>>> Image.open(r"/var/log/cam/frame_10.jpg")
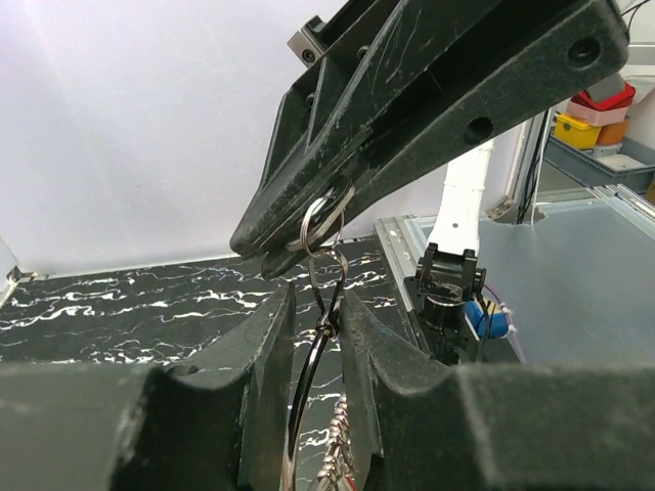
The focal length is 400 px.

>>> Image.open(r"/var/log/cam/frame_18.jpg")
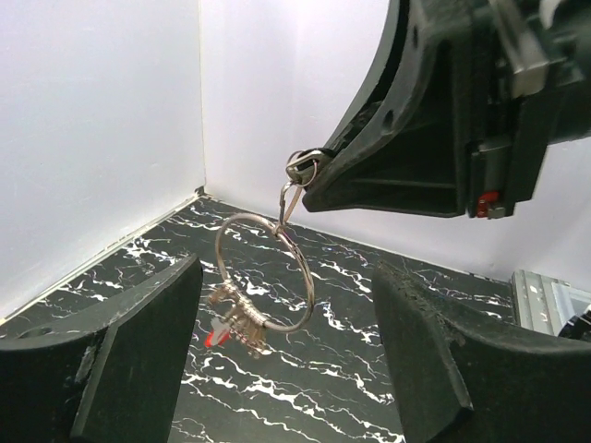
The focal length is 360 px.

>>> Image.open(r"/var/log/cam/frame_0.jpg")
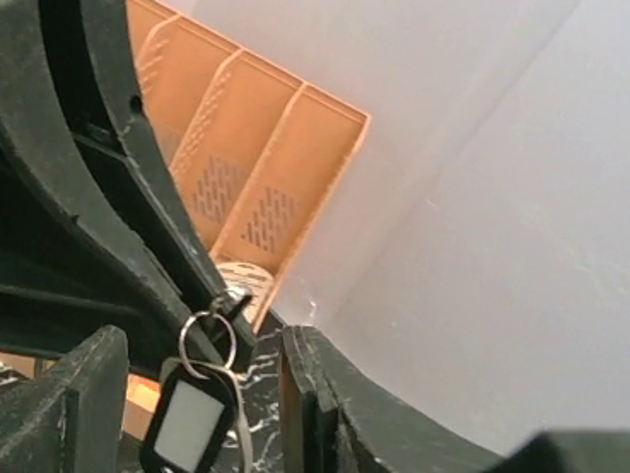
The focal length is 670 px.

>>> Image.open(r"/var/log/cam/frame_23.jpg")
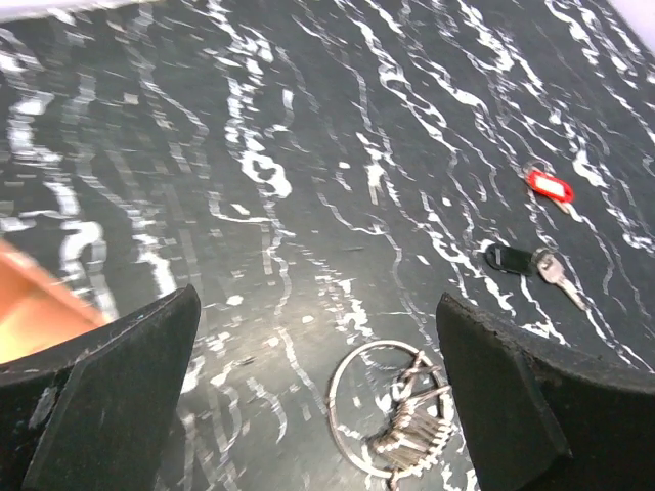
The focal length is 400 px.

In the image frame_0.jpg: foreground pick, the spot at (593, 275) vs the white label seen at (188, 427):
The white label seen at (188, 427).
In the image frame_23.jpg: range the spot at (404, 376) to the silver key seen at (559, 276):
16.9 cm.
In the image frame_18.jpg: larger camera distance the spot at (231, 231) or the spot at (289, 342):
The spot at (231, 231).
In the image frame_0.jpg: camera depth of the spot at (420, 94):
74.8 cm.
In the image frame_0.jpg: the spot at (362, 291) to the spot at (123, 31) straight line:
67.1 cm.
